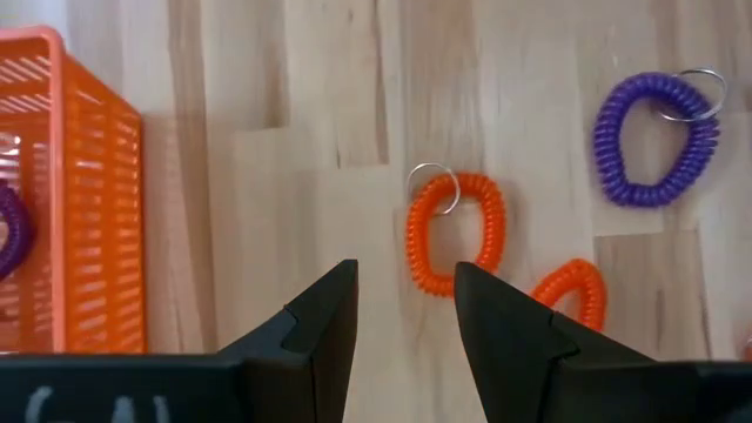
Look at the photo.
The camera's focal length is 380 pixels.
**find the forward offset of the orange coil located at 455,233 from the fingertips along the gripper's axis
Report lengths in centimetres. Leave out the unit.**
6.2

